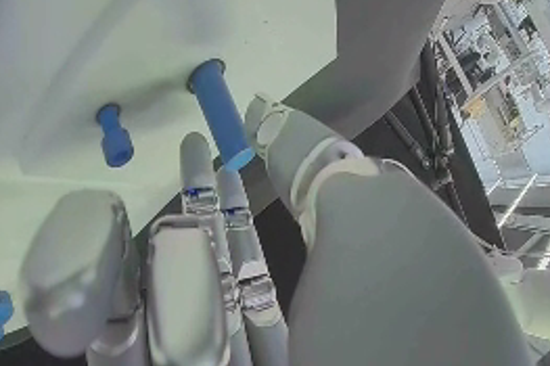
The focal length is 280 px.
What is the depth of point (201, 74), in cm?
12.4
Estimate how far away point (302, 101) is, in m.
0.26
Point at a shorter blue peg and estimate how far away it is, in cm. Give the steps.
Pixel: (113, 130)
Edge pixels: (106, 103), (122, 166)
Span in the image = √((122 − 106)² + (166 − 103)²) = 65 px
Physical span ≈ 2.5 cm
Depth = focal length × physical span / span in the image = 280 × 2.5 / 65 = 10.8 cm
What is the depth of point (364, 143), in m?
0.67
